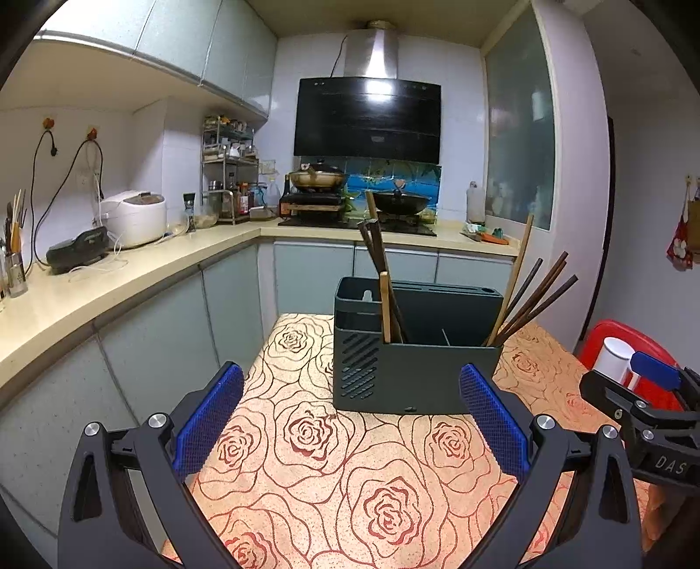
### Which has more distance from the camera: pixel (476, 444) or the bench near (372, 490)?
Pixel (476, 444) is further away.

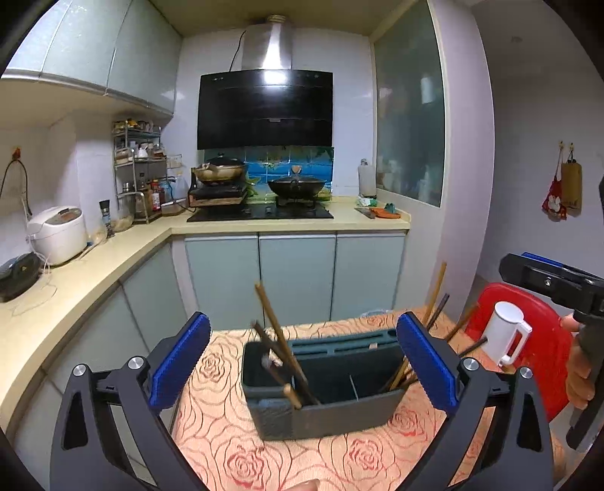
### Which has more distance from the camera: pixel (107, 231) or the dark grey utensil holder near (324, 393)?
Pixel (107, 231) is further away.

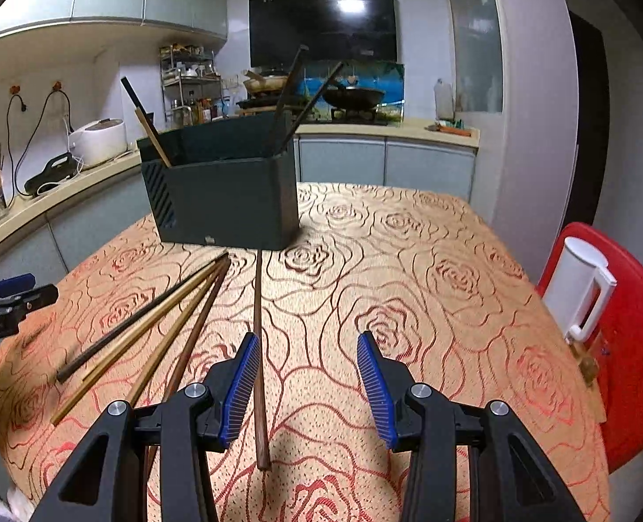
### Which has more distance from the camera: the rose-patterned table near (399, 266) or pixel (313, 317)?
The rose-patterned table near (399, 266) is further away.

